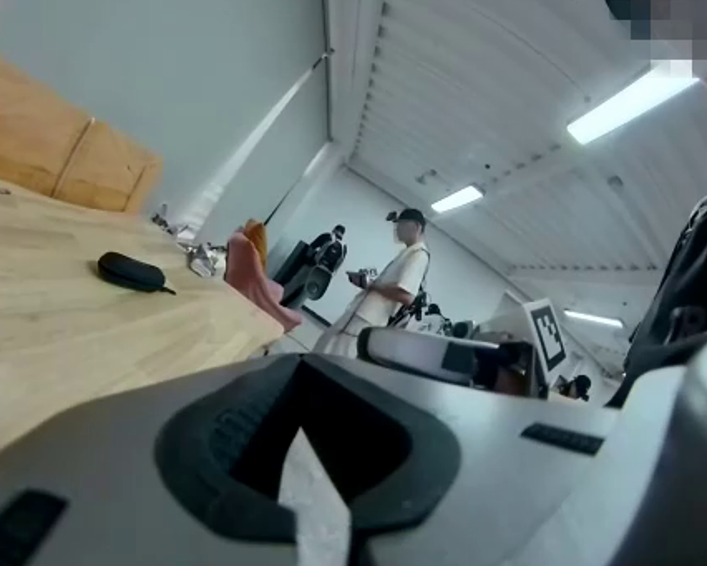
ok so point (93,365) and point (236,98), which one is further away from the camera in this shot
point (236,98)
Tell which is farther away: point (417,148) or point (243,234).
point (417,148)
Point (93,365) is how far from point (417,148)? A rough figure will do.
approximately 3516 mm
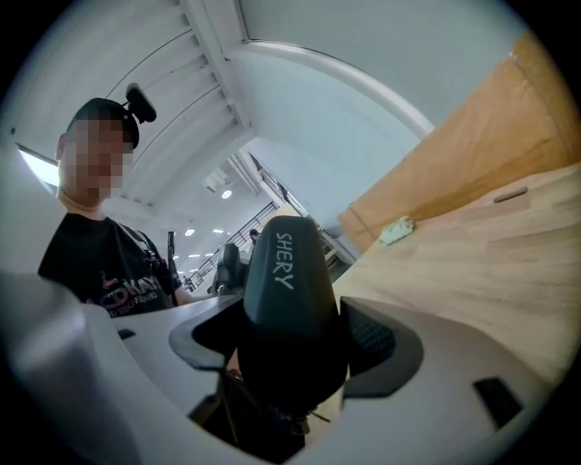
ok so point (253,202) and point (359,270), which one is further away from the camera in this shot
point (253,202)
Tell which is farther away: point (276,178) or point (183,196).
point (276,178)
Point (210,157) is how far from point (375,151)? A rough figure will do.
approximately 1940 mm
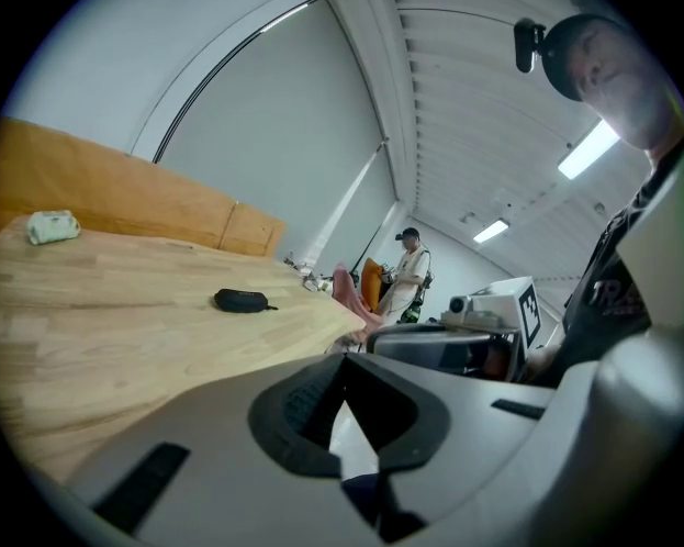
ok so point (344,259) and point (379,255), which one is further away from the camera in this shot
point (379,255)
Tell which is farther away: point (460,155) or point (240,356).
point (460,155)
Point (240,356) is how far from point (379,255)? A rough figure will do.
approximately 3671 mm
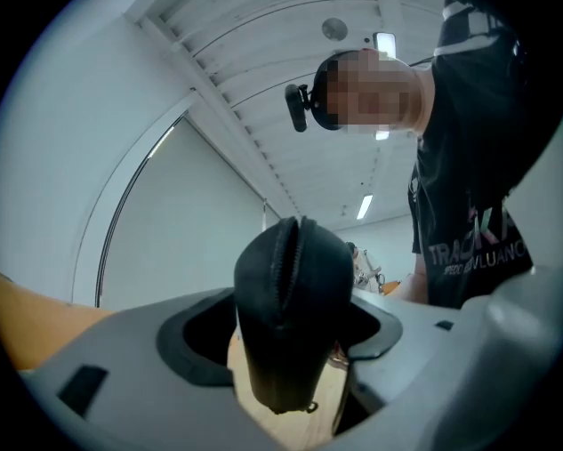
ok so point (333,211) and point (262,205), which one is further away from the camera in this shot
point (333,211)
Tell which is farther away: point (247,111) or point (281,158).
point (281,158)
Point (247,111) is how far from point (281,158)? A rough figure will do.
approximately 853 mm
